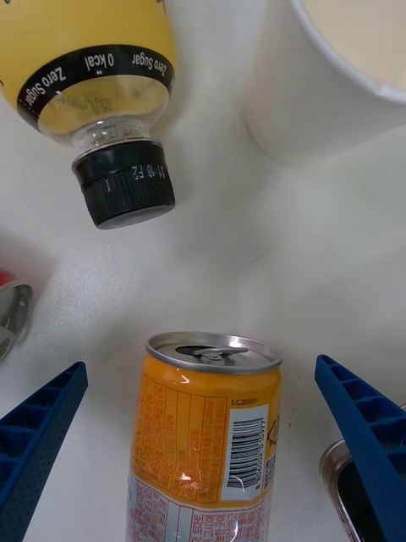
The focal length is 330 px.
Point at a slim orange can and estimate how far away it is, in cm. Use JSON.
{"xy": [208, 439], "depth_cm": 10.2}
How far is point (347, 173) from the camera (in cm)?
15.9
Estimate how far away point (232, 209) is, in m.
0.155
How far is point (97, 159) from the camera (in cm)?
10.5
